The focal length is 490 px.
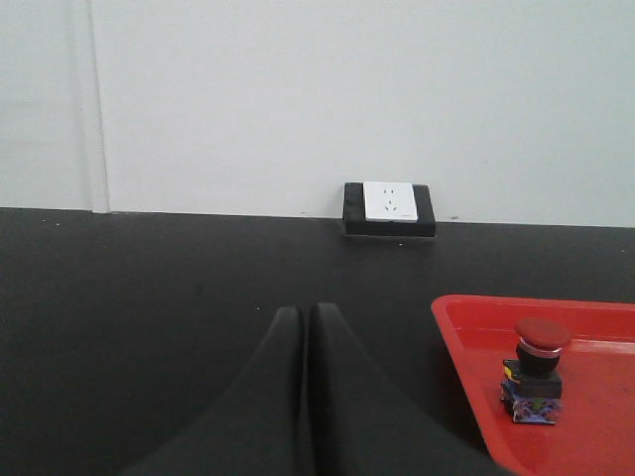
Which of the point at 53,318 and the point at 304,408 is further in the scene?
the point at 53,318

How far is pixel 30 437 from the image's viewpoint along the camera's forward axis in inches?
14.01

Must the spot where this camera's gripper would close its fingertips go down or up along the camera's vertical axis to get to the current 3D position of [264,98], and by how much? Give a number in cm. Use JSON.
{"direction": "up", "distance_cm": 22.9}

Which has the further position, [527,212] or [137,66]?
[527,212]

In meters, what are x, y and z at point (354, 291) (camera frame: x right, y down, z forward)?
(0.058, 0.092, 0.603)

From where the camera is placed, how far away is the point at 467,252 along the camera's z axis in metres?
0.74

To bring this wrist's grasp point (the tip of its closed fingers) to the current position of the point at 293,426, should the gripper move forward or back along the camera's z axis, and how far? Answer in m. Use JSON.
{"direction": "back", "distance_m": 0.046}

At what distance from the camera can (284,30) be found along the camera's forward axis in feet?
2.60

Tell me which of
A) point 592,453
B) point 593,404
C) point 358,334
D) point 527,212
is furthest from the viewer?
point 527,212

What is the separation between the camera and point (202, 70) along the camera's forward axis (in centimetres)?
81.2

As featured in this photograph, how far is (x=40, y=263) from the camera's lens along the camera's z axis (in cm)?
65.7

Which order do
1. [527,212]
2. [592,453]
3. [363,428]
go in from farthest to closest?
1. [527,212]
2. [592,453]
3. [363,428]

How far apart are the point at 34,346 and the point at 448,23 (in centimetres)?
72.3

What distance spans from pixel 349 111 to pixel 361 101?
25 mm

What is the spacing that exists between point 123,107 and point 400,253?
1.698ft

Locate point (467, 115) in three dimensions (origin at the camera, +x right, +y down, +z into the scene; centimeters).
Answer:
(27.1, -17.1, 83.1)

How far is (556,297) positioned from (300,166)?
447 millimetres

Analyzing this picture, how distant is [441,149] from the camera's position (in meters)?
0.85

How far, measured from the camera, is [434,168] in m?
0.86

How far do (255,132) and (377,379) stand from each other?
2.573 feet

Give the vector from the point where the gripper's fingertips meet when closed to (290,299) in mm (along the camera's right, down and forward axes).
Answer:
(-20, 68, 456)

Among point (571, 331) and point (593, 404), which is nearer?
point (593, 404)

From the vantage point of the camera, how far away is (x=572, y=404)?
1.336 feet

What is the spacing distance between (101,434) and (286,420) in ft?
1.15

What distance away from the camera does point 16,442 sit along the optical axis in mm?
351

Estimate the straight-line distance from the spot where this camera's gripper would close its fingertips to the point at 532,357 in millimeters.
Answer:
310

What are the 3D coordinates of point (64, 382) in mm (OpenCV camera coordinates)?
(-205, 140, 418)
